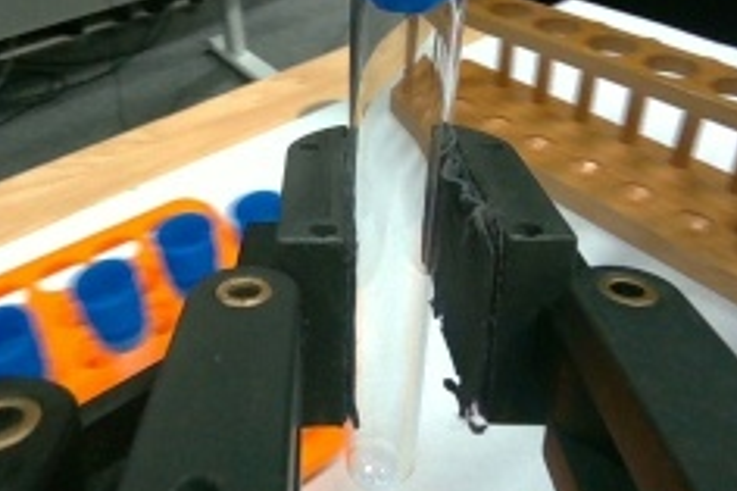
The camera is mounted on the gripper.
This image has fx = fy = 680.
The estimated depth of the blue cap at column 107, row 295 from the camera is 6 inches.
